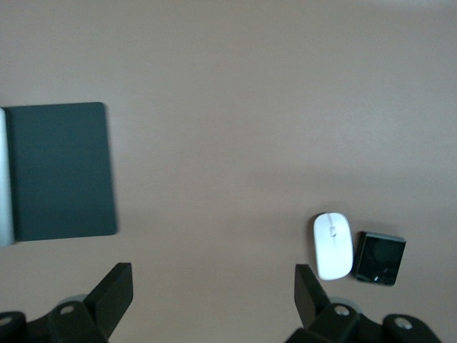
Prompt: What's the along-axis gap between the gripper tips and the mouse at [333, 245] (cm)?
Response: Around 26.9 centimeters

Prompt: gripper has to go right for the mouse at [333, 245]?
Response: Yes

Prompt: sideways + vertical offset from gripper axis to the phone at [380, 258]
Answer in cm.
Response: Right: 26.1 centimeters and down: 10.4 centimeters

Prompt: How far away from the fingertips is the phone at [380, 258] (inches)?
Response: Around 15.9 inches

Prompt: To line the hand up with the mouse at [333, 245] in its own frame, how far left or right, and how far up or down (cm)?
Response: Right: 17.4 centimeters and down: 7.4 centimeters

